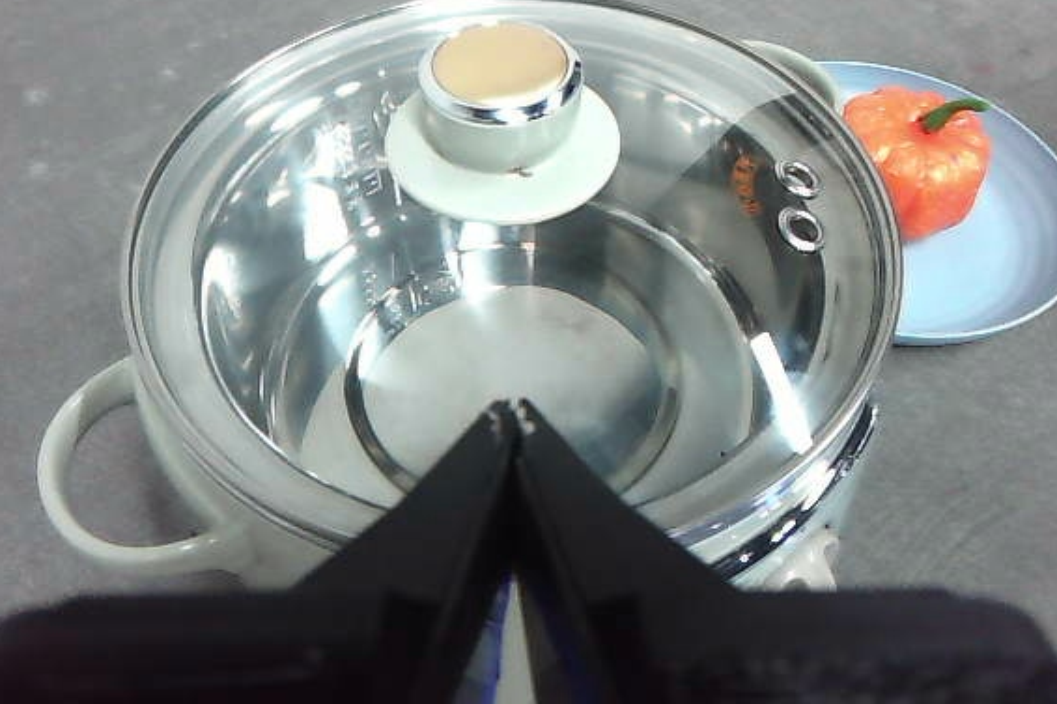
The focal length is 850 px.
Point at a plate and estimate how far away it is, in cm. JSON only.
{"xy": [985, 275], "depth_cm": 42.0}
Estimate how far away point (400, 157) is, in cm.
25.0
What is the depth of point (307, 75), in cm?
32.9
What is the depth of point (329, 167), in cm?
33.9
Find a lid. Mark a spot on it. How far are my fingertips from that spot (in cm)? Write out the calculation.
Where the fingertips would meet: at (510, 428), depth ~ 13.3 cm
Lid: at (686, 297), depth ~ 35.2 cm
Forward = object depth - fingertip depth = 35.2 - 13.3 = 21.9 cm
Right of the fingertips ~ 7.3 cm
Down from the fingertips ~ -1.0 cm
Distance = sqrt(forward**2 + right**2 + down**2) = sqrt(21.9**2 + 7.3**2 + (-1.0)**2) = 23.1 cm
